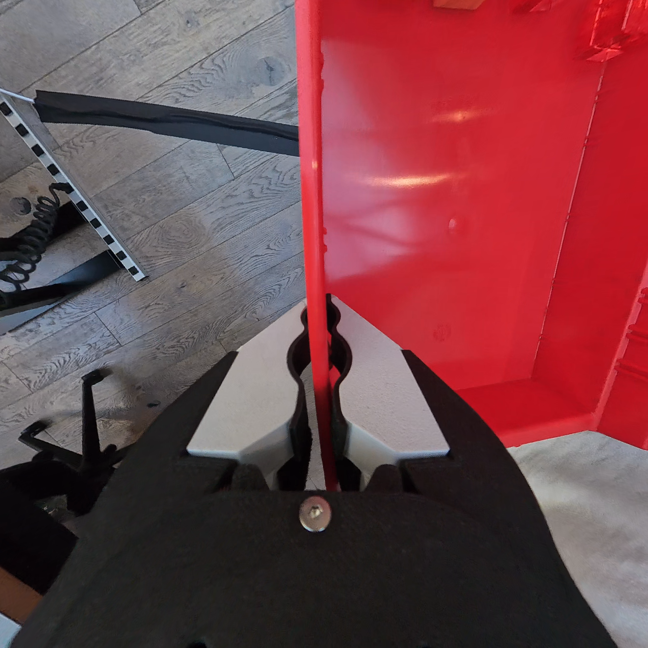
Q1. Which one is more in the foreground, the spot at column 526, row 455 or the spot at column 365, row 152? Tell me briefly.
A1. The spot at column 365, row 152, I think.

Q2. Which one is less deep in the scene, the spot at column 180, row 124 or the spot at column 574, row 154? Tell me briefly.
A2. The spot at column 574, row 154, by the look of it.

Q3. For this image, determine the depth of the spot at column 278, row 251. Tell me briefly.
A3. Its depth is about 106.0 centimeters.

Q4. The spot at column 150, row 206 is less than 70 centimeters from camera, true?
A4. no

